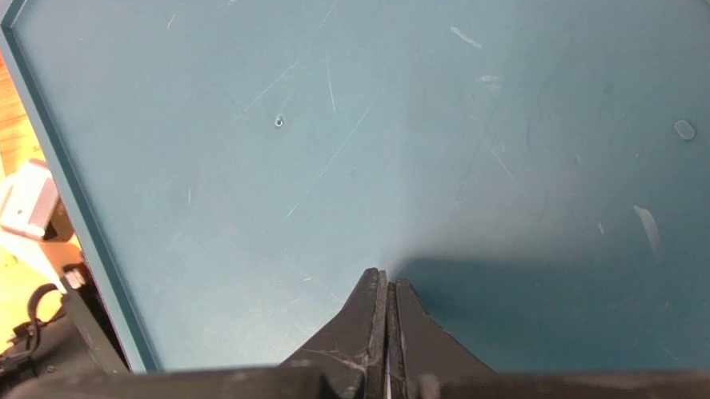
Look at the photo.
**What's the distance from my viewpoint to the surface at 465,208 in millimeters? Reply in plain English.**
I'd say 149 mm.

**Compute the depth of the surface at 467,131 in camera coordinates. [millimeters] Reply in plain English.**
It's about 150 mm away.

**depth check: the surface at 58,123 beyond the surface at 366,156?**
yes

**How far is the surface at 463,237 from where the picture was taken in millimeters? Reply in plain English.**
Depth: 150 mm.

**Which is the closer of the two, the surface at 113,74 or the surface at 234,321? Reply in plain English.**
The surface at 234,321, I think.

